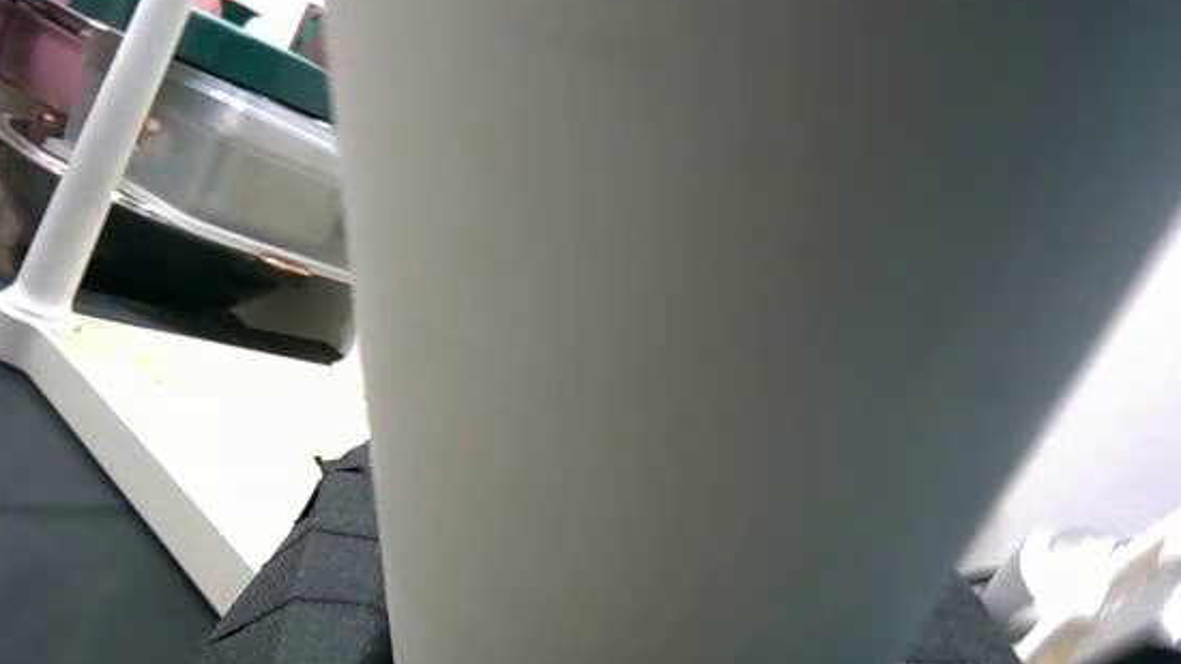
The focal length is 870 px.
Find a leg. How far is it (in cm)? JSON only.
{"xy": [668, 321], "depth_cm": 4.3}
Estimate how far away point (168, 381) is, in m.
0.591
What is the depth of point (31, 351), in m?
0.562
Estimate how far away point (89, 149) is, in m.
0.563
